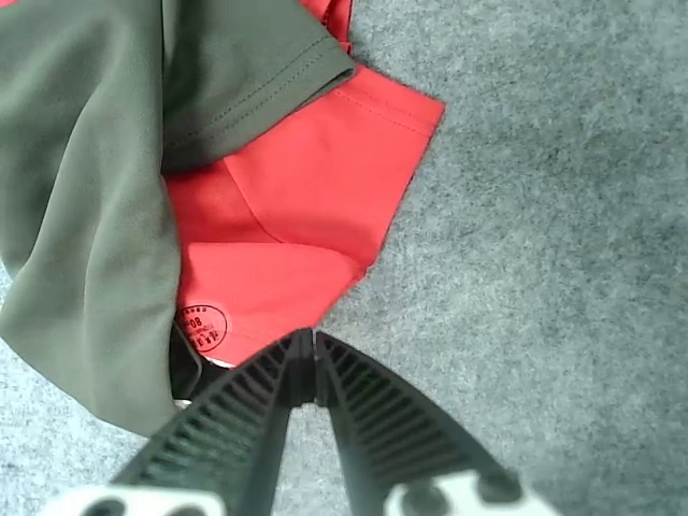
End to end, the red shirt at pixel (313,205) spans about 135 millimetres.
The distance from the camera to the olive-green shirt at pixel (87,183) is 205 millimetres.
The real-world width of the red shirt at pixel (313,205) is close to 82 millimetres.
